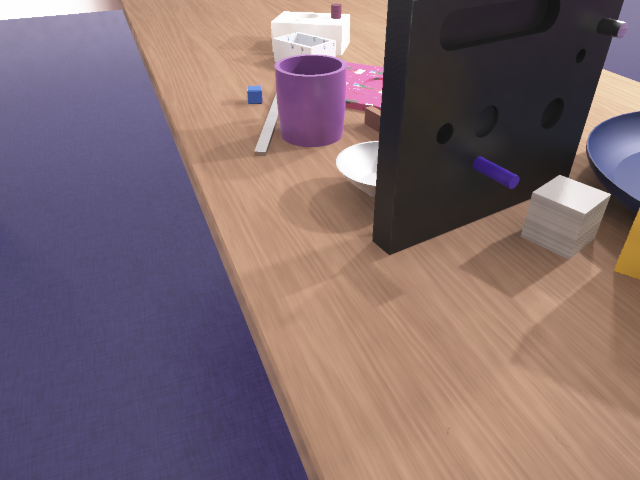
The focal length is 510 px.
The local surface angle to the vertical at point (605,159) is 59 degrees.
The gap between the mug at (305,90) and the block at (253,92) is 71mm.
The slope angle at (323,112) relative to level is 88 degrees.
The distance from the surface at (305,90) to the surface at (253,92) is 145mm.
